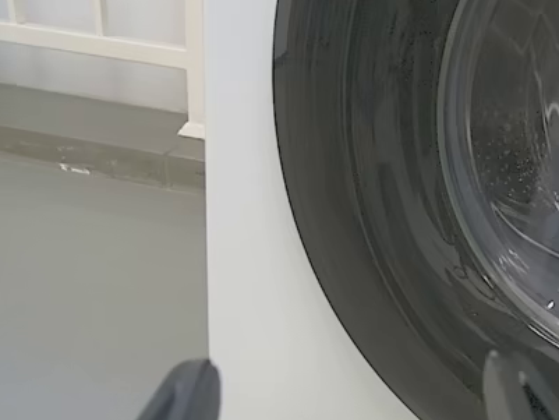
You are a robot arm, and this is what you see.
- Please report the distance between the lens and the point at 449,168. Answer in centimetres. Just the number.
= 41.4
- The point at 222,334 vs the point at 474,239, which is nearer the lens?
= point at 474,239
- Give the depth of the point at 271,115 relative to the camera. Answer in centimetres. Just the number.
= 41.9
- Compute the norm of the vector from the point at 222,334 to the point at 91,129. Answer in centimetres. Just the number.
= 79.7
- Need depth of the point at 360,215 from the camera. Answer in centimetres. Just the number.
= 40.3
